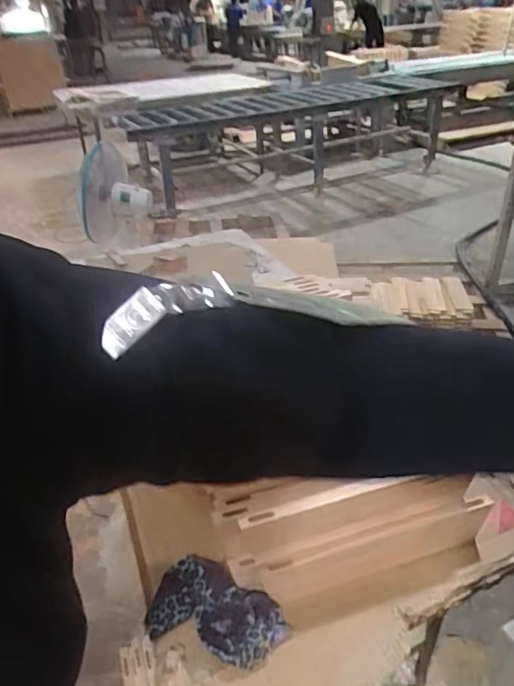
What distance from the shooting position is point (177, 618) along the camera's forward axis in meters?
0.75

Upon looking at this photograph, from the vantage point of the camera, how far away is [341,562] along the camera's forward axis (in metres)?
0.77

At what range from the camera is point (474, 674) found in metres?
1.36

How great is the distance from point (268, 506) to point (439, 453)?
519 millimetres

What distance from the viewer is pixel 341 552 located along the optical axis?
30.04 inches

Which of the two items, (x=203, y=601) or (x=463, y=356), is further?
(x=203, y=601)

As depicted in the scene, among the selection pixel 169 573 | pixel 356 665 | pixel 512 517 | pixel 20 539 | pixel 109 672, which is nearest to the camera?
pixel 20 539

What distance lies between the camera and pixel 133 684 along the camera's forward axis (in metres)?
1.29

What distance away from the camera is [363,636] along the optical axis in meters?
0.72

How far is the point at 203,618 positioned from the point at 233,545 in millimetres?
103

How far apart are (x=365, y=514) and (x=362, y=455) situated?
578 millimetres

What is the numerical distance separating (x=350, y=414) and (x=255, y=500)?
547 mm

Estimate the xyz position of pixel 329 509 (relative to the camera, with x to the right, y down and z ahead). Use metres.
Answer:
(0.101, 0.231, 0.748)

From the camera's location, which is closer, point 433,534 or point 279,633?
point 279,633

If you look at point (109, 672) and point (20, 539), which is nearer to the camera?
point (20, 539)

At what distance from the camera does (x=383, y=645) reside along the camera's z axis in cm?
71.4

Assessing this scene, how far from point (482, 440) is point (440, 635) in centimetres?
146.7

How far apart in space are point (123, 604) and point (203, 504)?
0.81m

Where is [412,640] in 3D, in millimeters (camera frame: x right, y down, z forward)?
(344, 657, 1190)

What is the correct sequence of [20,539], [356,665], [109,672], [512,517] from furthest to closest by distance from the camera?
[109,672] > [512,517] > [356,665] > [20,539]

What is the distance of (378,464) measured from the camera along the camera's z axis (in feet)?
0.77

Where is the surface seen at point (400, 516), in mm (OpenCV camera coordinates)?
(208, 251, 780)

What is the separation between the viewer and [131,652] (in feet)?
4.41
